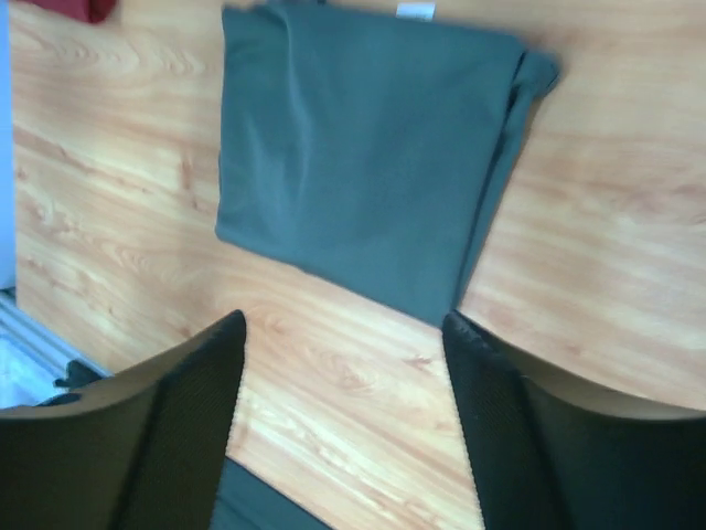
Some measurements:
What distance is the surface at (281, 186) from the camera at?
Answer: The distance from the camera to the surface at (281, 186) is 0.321 metres.
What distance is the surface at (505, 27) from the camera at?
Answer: The distance from the camera to the surface at (505, 27) is 0.261 metres.
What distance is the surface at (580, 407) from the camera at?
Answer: The distance from the camera to the surface at (580, 407) is 0.067 metres.
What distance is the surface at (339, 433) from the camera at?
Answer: The distance from the camera to the surface at (339, 433) is 0.384 metres.
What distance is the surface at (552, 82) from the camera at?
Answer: The distance from the camera to the surface at (552, 82) is 0.249 metres.
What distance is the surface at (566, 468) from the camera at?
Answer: The distance from the camera to the surface at (566, 468) is 0.068 metres.
